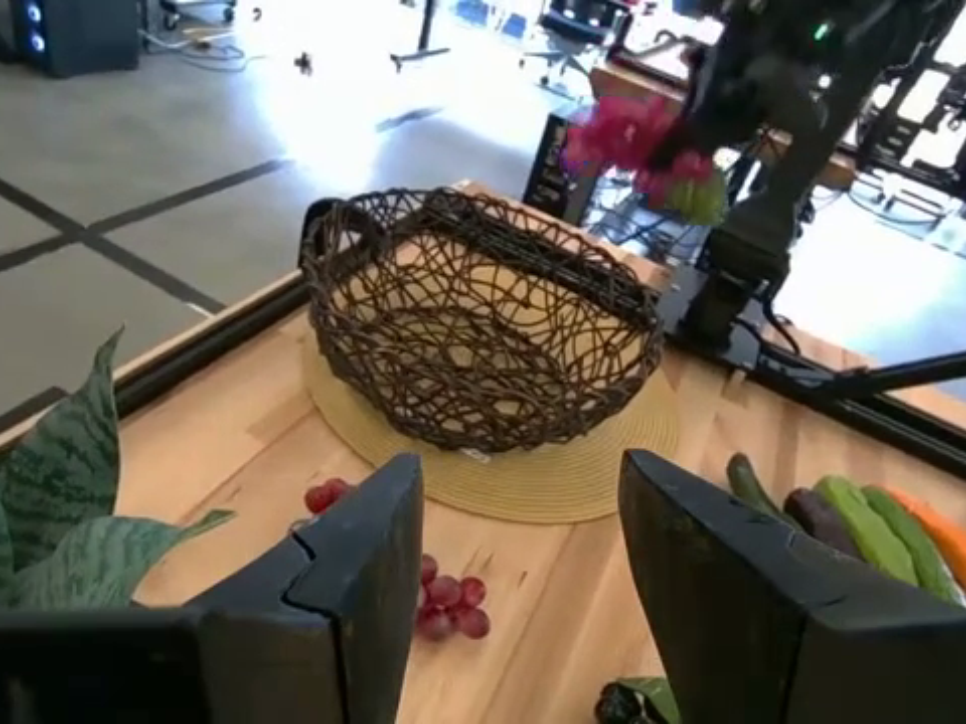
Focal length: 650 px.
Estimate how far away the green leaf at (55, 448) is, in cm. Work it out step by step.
True span: about 3.9 cm
Opposite edges: (15, 448), (118, 450)
Span in the image = sqrt((118 - 15)^2 + (450 - 448)^2) = 103 px
Depth = focal length * true span / span in the image = 650 * 3.9 / 103 = 24.6 cm
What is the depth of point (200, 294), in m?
1.967
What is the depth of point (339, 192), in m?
2.720
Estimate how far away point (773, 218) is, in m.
0.669
